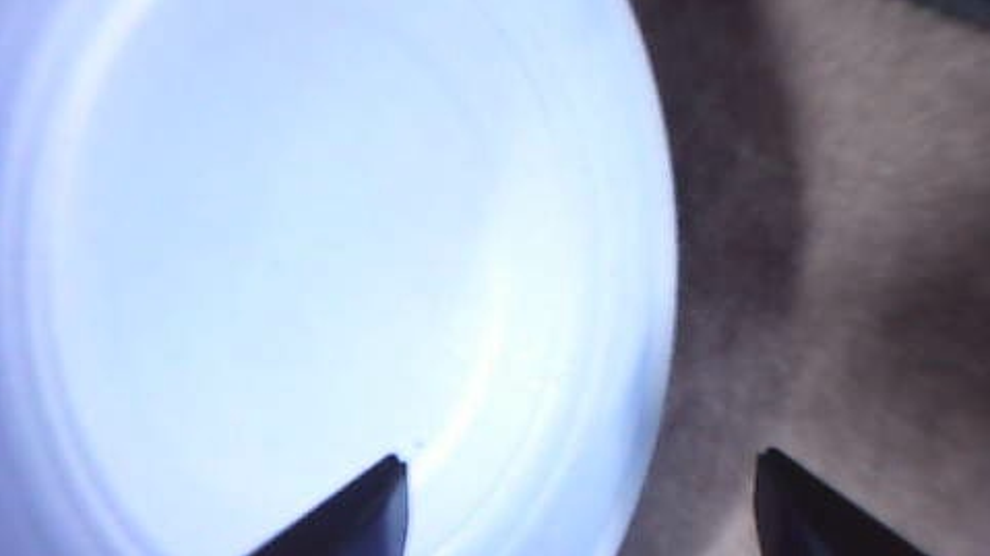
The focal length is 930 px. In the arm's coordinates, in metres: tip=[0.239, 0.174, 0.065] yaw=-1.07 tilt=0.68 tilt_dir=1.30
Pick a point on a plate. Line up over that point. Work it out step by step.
Plate: pixel (292, 176)
Going straight down, the gripper lands at: (647, 463)
Offset right in the image ≈ -0.086 m
Offset up in the image ≈ 0.051 m
Image right, in the arm's axes = (cos(yaw), sin(yaw)) = (cos(-1.07), sin(-1.07)) = (0.480, -0.877)
Image up, in the arm's axes = (-sin(yaw), cos(yaw)) = (0.877, 0.480)
Move = offset right × image right + offset up × image up = -0.086 × (0.480, -0.877) + 0.051 × (0.877, 0.480) = (0.003, 0.100) m
New position = tip + move = (0.239, 0.174) + (0.003, 0.100) = (0.242, 0.274) m
Length of the move = √(0.003² + 0.100²) = 0.100 m
Lined up to begin with (within 0.02 m)? 0.100 ≥ 0.02, so no
